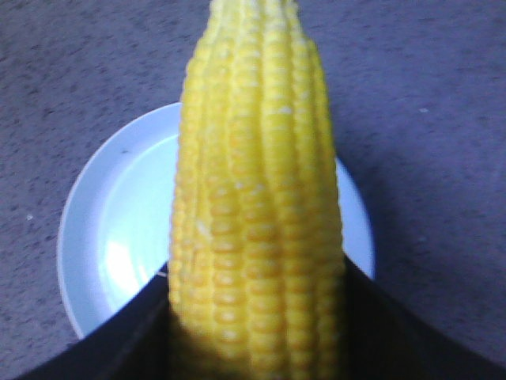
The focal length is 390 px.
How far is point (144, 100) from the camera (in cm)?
27.4
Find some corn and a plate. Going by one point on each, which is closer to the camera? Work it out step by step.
Corn: pixel (258, 206), depth ≈ 8.1 cm
Plate: pixel (111, 222), depth ≈ 25.2 cm
Compare the depths: 8.1 < 25.2
Closer to the camera: corn
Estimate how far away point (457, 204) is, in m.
0.241
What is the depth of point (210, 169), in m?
0.087
